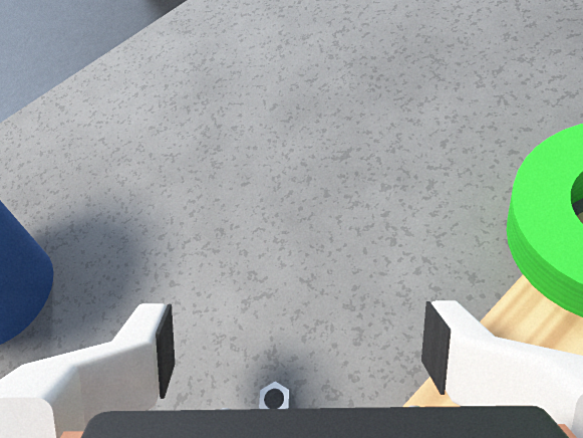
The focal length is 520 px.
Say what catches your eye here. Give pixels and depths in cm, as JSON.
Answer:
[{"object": "nut", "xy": [272, 391], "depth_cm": 16.8}]

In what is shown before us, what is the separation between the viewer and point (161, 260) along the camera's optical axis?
0.211m

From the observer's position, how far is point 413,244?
0.617ft

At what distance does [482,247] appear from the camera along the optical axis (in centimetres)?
18.1

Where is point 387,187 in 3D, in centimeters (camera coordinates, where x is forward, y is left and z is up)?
(20.4, -3.8, 1.2)

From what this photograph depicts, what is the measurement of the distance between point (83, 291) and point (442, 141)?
0.519ft

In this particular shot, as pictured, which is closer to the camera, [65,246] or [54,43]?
[65,246]

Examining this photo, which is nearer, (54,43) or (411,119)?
(411,119)

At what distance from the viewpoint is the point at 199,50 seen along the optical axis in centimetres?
28.3

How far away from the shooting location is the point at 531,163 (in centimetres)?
17.0

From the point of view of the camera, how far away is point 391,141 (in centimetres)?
21.7

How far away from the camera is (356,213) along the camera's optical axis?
20.1 centimetres

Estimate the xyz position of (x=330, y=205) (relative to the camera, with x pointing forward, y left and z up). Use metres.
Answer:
(0.206, -0.015, 0.005)

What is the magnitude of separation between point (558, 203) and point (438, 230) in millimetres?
41

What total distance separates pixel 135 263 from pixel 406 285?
10.9 centimetres

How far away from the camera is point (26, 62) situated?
1.827m

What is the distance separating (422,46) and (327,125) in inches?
2.35
